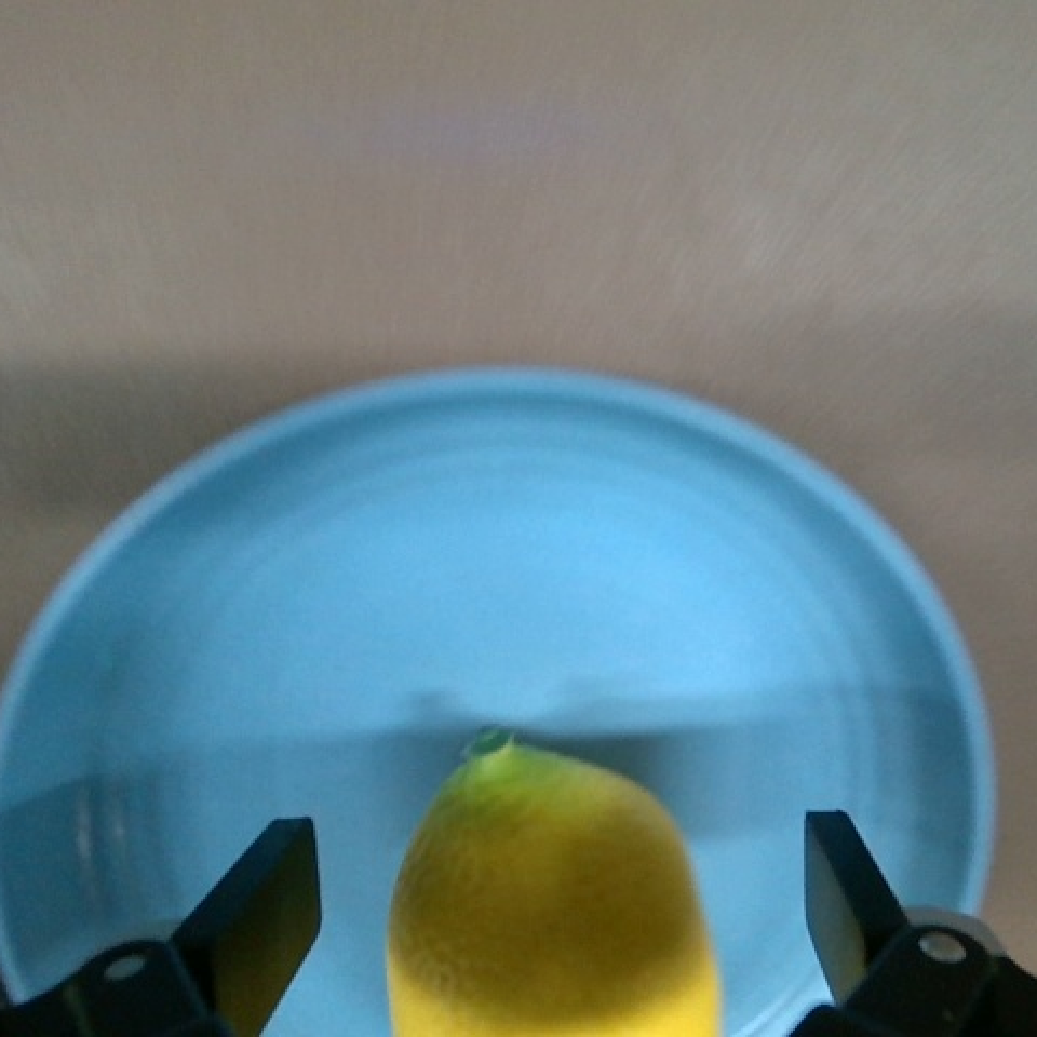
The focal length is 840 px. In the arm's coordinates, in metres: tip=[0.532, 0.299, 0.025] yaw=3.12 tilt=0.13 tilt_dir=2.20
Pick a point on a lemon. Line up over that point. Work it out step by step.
Lemon: at (543, 899)
Going straight down, the gripper lands at: (563, 826)
Offset right in the picture ~ -0.004 m
Offset up in the picture ~ 0.003 m
Picture right, in the arm's axes = (cos(yaw), sin(yaw)) = (cos(3.12), sin(3.12)) = (-1.000, 0.022)
Picture up, in the arm's axes = (-sin(yaw), cos(yaw)) = (-0.022, -1.000)
Move = offset right * picture right + offset up * picture up = -0.004 * (-1.000, 0.022) + 0.003 * (-0.022, -1.000) = (0.004, -0.003) m
Target = tip + move = (0.532, 0.299) + (0.004, -0.003) = (0.536, 0.296) m
Distance to move = sqrt(0.004**2 + (-0.003)**2) = 0.005 m
Lined up already (within 0.02 m)? 0.005 < 0.02, so yes
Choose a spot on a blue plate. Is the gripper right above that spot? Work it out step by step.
Blue plate: at (571, 562)
Going straight down, the gripper lands at: (563, 826)
Offset right in the picture ~ 0.003 m
Offset up in the picture ~ 0.047 m
Picture right, in the arm's axes = (cos(yaw), sin(yaw)) = (cos(3.12), sin(3.12)) = (-1.000, 0.022)
Picture up, in the arm's axes = (-sin(yaw), cos(yaw)) = (-0.022, -1.000)
Move = offset right * picture right + offset up * picture up = 0.003 * (-1.000, 0.022) + 0.047 * (-0.022, -1.000) = (-0.004, -0.047) m
Target = tip + move = (0.532, 0.299) + (-0.004, -0.047) = (0.528, 0.252) m
Distance to move = sqrt((-0.004)**2 + (-0.047)**2) = 0.047 m
Lined up (within 0.02 m)? 0.047 >= 0.02, so no
